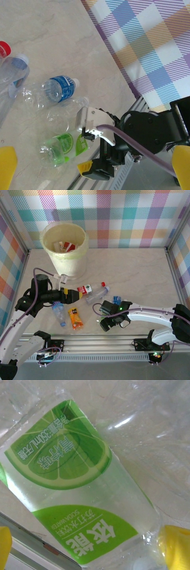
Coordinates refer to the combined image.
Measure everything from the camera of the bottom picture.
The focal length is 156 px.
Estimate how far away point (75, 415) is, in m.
0.066
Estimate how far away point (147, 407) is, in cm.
11.2
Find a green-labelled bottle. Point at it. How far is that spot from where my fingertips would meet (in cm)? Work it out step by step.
Where the fingertips would meet: at (84, 534), depth ≈ 9.3 cm
Green-labelled bottle: at (72, 495), depth ≈ 7.3 cm
Ahead = object depth - fingertip depth = 7.3 - 9.3 = -2.0 cm
Right of the fingertips ≈ -0.6 cm
Down from the fingertips ≈ -2.6 cm
Distance = √(ahead² + right² + down²) = √((-2.0)² + (-0.6)² + (-2.6)²) = 3.3 cm
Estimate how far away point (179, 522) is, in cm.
13.4
